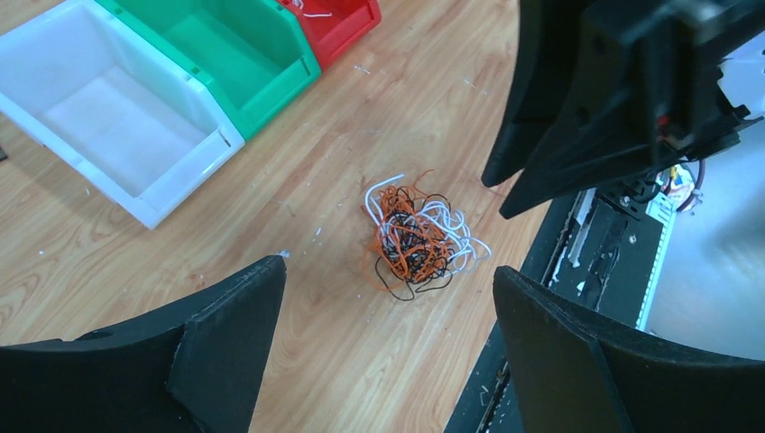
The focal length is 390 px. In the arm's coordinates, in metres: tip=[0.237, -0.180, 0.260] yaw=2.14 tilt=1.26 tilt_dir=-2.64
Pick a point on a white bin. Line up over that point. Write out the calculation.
White bin: at (99, 96)
Spot straight below the gripper: (335, 333)
Error right in the picture ≈ -0.259 m
Error up in the picture ≈ 0.221 m
Picture right, in the arm's axes = (cos(yaw), sin(yaw)) = (cos(2.14), sin(2.14)) = (-0.539, 0.842)
Picture up, in the arm's axes = (-sin(yaw), cos(yaw)) = (-0.842, -0.539)
Move = error right × picture right + error up × picture up = -0.259 × (-0.539, 0.842) + 0.221 × (-0.842, -0.539) = (-0.046, -0.337) m
Goal = tip + move = (0.237, -0.180) + (-0.046, -0.337) = (0.191, -0.517) m
Length of the move = √((-0.046)² + (-0.337)²) = 0.340 m
Lined up before moving (within 0.02 m)? 0.340 ≥ 0.02, so no
